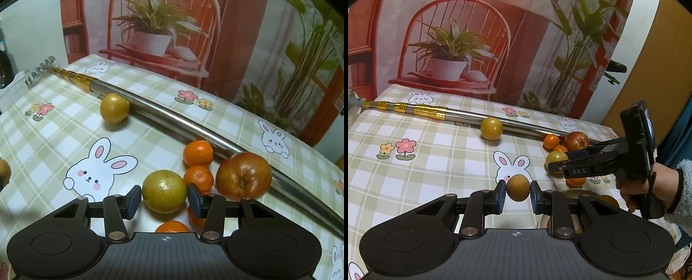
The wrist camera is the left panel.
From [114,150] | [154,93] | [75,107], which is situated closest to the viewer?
[114,150]

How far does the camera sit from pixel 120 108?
223 millimetres

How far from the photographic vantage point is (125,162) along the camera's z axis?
0.209 meters

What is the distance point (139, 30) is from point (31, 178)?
1.798ft

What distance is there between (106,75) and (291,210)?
18.51 inches

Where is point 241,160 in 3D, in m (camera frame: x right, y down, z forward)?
(0.082, 0.010, 0.161)

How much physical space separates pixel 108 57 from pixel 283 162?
71.7 centimetres

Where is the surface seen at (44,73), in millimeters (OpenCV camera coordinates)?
(-391, -252, 367)

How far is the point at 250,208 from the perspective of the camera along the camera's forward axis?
75 millimetres

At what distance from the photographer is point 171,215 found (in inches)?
6.82

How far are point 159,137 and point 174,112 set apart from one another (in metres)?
0.044

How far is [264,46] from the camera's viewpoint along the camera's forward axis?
0.324m

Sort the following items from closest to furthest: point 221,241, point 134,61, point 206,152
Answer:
point 221,241
point 206,152
point 134,61

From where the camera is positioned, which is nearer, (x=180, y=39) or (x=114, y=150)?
(x=114, y=150)

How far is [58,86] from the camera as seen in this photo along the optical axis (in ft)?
1.023

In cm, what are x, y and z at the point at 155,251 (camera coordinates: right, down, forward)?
(-0.3, 3.4, 4.7)

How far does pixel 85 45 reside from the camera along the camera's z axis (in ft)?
1.840

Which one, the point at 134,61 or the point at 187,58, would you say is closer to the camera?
the point at 187,58

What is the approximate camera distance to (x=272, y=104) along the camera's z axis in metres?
0.439

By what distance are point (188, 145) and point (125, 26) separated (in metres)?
0.542

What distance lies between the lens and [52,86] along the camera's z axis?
0.315 meters

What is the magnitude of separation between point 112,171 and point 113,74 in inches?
10.54

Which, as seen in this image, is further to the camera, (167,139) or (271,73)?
(271,73)
